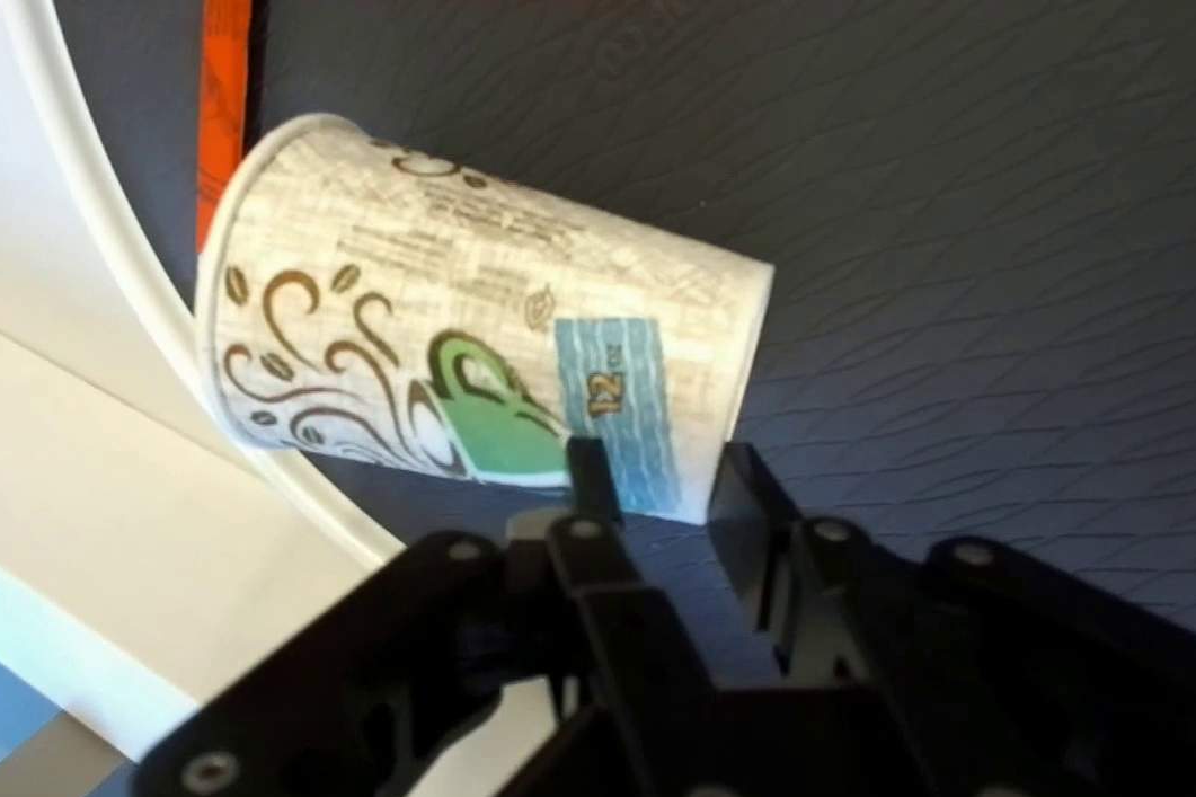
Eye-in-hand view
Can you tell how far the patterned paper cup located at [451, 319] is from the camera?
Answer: It's roughly 15.6 cm from the lens.
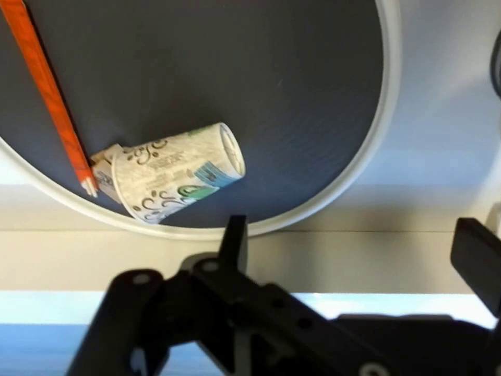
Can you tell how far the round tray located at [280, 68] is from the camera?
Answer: It's roughly 36.5 cm from the lens.
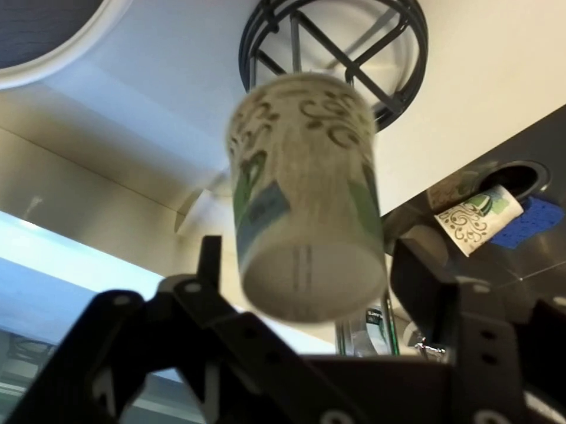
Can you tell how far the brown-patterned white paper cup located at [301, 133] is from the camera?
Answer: It's roughly 20.1 cm from the lens.
